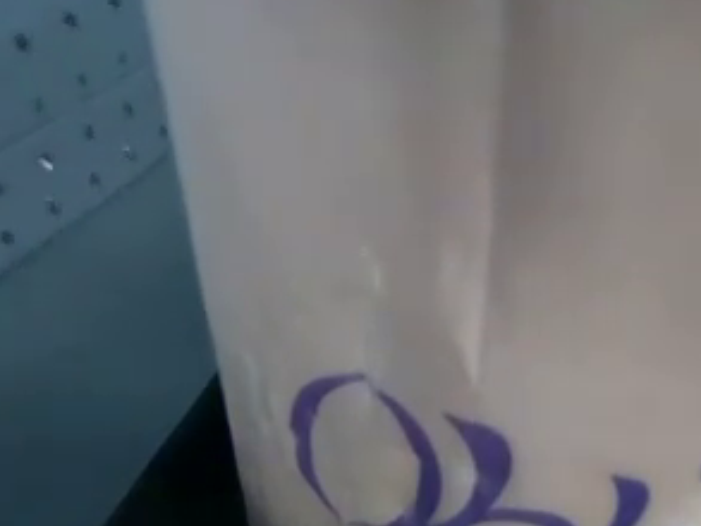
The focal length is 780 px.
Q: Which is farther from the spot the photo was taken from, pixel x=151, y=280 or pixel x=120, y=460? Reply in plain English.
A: Out of pixel x=151, y=280 and pixel x=120, y=460, the one further from the camera is pixel x=151, y=280.
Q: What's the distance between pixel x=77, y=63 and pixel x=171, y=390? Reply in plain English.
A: Measured point to point, pixel x=77, y=63 and pixel x=171, y=390 are 5.3 inches apart.
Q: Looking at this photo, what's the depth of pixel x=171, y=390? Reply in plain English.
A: Pixel x=171, y=390 sits 12.3 inches from the camera.
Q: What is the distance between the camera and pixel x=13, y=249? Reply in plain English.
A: In camera coordinates, pixel x=13, y=249 has a depth of 13.1 inches.
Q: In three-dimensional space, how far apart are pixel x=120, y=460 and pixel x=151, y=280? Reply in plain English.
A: The 3D distance between pixel x=120, y=460 and pixel x=151, y=280 comes to 3.4 inches.
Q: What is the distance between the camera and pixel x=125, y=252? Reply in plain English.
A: In camera coordinates, pixel x=125, y=252 has a depth of 14.1 inches.
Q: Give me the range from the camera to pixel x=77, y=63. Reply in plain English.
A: From the viewpoint of this photo, pixel x=77, y=63 is 13.3 inches away.
